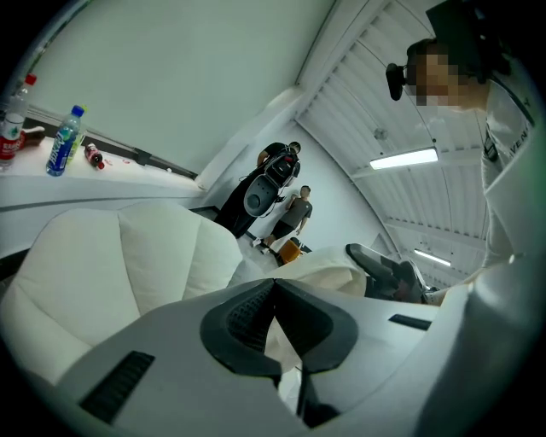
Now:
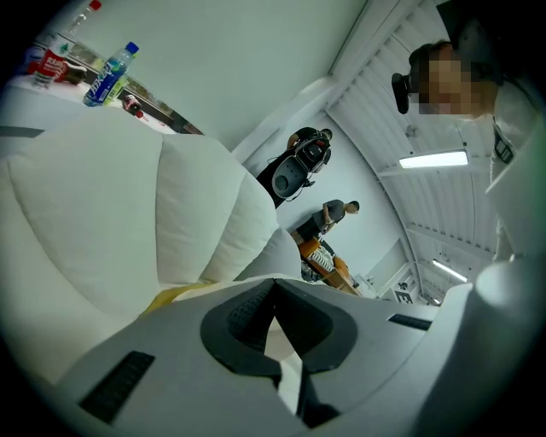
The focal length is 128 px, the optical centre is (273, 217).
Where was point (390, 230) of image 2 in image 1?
[369, 226]
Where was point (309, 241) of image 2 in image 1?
[290, 249]
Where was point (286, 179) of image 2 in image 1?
[258, 197]
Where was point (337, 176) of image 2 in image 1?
[311, 180]
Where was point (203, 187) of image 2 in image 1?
[161, 251]
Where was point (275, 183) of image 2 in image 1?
[247, 202]
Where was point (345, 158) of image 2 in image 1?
[317, 164]
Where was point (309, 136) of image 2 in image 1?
[277, 153]
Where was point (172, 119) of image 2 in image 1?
[136, 153]
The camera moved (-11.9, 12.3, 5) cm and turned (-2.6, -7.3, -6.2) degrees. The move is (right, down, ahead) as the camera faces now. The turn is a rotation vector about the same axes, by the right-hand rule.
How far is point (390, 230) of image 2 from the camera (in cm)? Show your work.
In image 1: (369, 226)
Lens distortion: too large to triangulate
Estimated depth ≈ 321.1 cm
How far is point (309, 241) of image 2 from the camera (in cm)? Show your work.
In image 1: (290, 249)
Lens distortion: small
Corrected for the turn = (290, 249) rotated by (2.6, 7.3, 6.2) degrees = (303, 246)
Parallax in x = 303 - 309 = -6 px, too small to triangulate
Estimated depth ≈ 274.1 cm
